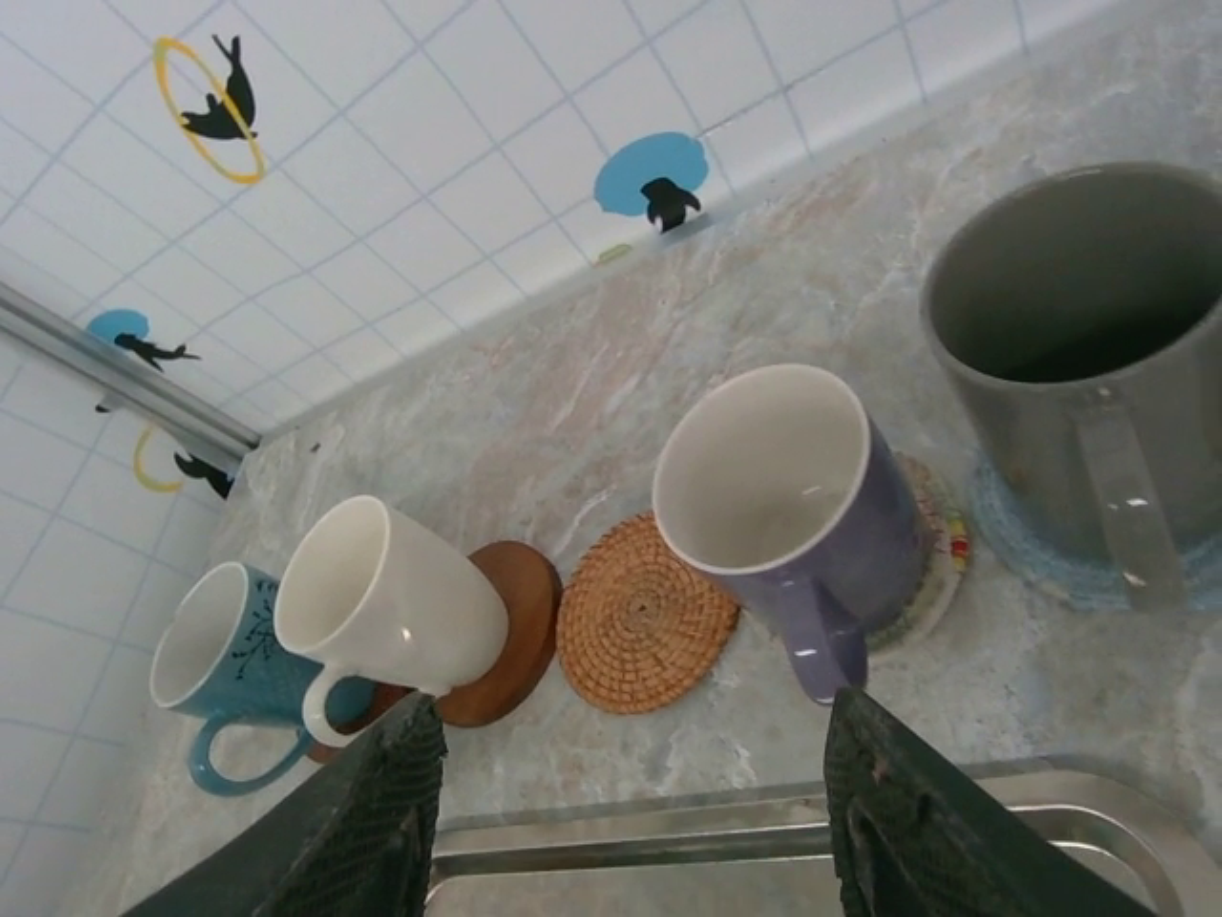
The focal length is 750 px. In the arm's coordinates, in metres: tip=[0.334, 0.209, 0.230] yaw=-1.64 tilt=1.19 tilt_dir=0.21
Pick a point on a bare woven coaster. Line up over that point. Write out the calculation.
Bare woven coaster: at (648, 612)
Going straight down, the gripper lands at: (1024, 910)
Offset right in the picture ≈ -0.135 m
Offset up in the picture ≈ 0.138 m
Picture right, in the arm's axes = (cos(yaw), sin(yaw)) = (cos(-1.64), sin(-1.64)) = (-0.069, -0.998)
Picture up, in the arm's axes = (-sin(yaw), cos(yaw)) = (0.998, -0.069)
Move = offset right × picture right + offset up × picture up = -0.135 × (-0.069, -0.998) + 0.138 × (0.998, -0.069) = (0.147, 0.125) m
Goal = tip + move = (0.334, 0.209) + (0.147, 0.125) = (0.481, 0.334) m
Distance to move = √(0.147² + 0.125²) = 0.193 m
Lined up already (within 0.02 m)? 0.193 ≥ 0.02, so no
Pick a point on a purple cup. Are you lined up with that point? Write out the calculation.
Purple cup: at (802, 505)
Going straight down, the gripper lands at: (1024, 910)
Offset right in the picture ≈ -0.044 m
Offset up in the picture ≈ 0.164 m
Picture right, in the arm's axes = (cos(yaw), sin(yaw)) = (cos(-1.64), sin(-1.64)) = (-0.069, -0.998)
Picture up, in the arm's axes = (-sin(yaw), cos(yaw)) = (0.998, -0.069)
Move = offset right × picture right + offset up × picture up = -0.044 × (-0.069, -0.998) + 0.164 × (0.998, -0.069) = (0.167, 0.033) m
Goal = tip + move = (0.334, 0.209) + (0.167, 0.033) = (0.501, 0.242) m
Distance to move = √(0.167² + 0.033²) = 0.170 m
Lined up (within 0.02 m)? 0.170 ≥ 0.02, so no
